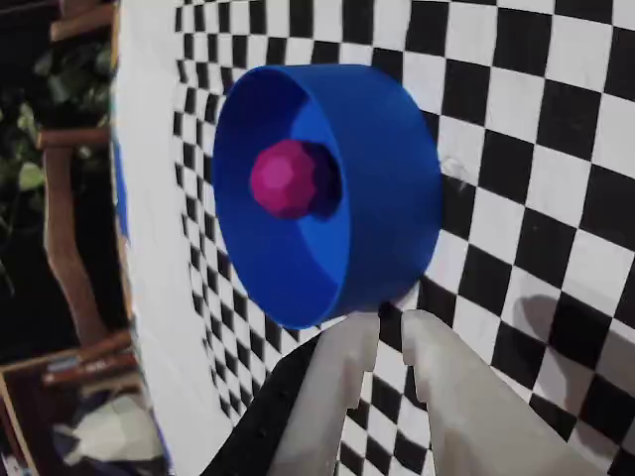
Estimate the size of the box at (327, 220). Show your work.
True span ≈ 8.9 cm
Opposite edges: (323, 64), (331, 319)
Apparent span = √((331 - 323)² + (319 - 64)²) = 255 px
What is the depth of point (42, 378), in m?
1.235
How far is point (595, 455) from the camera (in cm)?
15.0
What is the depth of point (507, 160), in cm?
16.3
